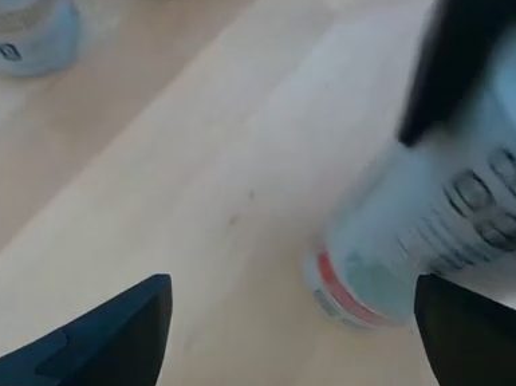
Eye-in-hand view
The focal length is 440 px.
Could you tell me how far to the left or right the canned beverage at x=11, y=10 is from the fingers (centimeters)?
left 11.5 centimeters
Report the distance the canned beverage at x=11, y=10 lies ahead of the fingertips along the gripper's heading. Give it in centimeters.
~10.8 centimeters
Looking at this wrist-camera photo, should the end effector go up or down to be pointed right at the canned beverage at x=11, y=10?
up
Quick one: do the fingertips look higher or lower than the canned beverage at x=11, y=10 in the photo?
lower
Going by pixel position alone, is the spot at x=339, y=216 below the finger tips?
no
